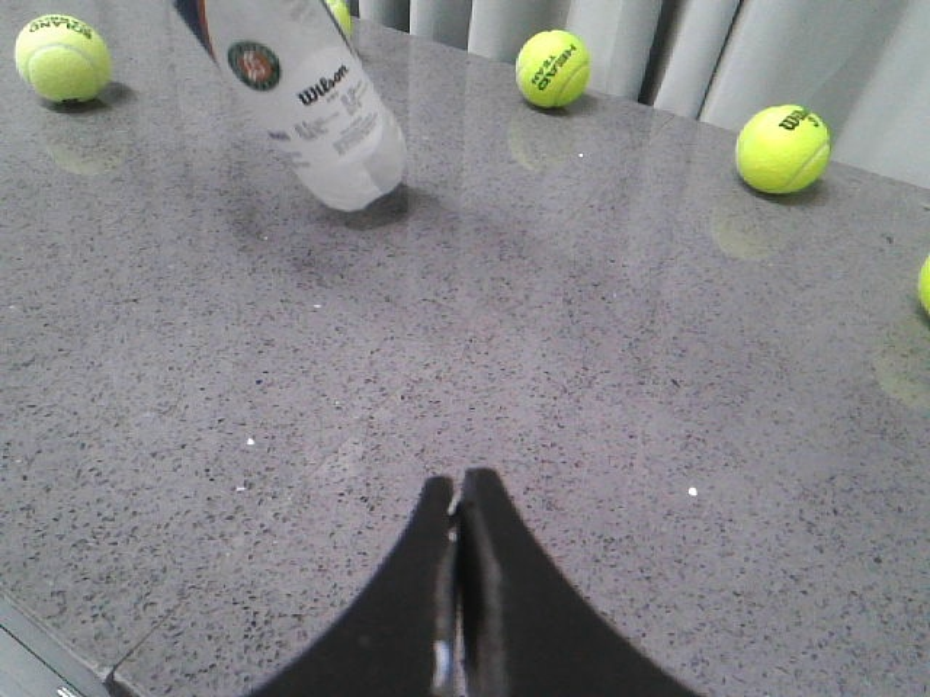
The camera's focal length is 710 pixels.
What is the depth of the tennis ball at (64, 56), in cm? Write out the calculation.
Physical span ≈ 6.4 cm
Opposite edges: (34, 87), (91, 30)
Span in the image = √((91 − 34)² + (87 − 30)²) = 81 px
Distance from the camera = focal length × physical span / span in the image = 710 × 6.4 / 81 = 56.1 cm
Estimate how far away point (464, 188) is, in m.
0.545
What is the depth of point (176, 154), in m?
0.546
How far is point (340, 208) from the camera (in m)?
0.487
